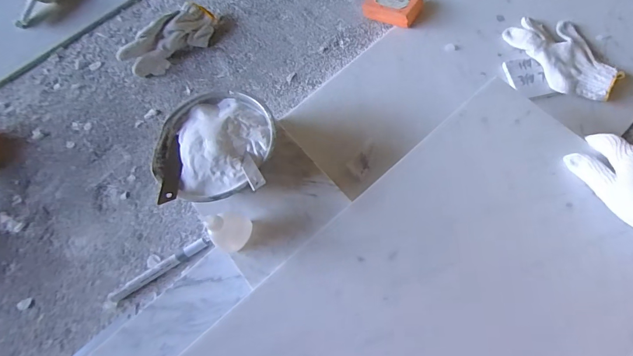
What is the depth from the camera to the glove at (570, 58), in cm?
55.4
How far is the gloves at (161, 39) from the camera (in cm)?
62.4
